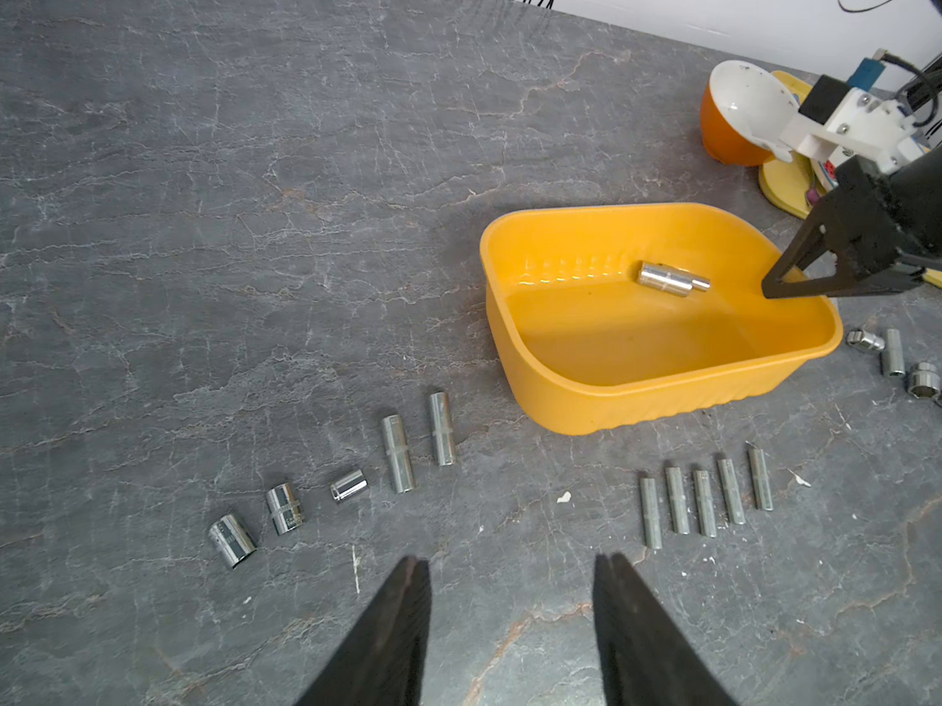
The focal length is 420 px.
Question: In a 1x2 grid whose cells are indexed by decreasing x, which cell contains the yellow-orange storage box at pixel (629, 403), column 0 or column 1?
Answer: Column 0

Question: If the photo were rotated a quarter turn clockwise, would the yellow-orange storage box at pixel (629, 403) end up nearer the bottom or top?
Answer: Bottom

